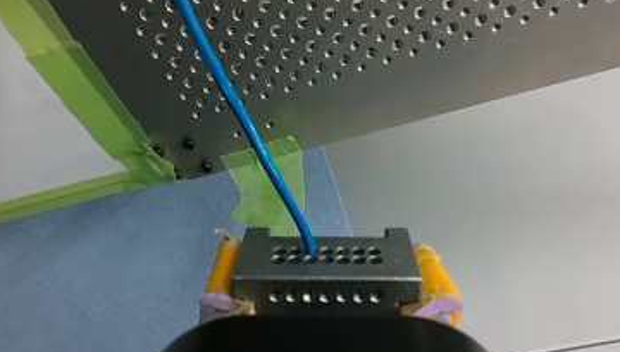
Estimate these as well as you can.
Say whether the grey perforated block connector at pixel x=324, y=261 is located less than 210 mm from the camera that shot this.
yes
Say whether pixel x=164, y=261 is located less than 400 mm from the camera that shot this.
no
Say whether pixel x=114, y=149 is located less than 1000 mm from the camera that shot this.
yes
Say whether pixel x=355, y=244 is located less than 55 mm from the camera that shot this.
no
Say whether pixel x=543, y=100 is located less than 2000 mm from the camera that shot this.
yes
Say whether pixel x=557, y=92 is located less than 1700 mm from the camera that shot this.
yes
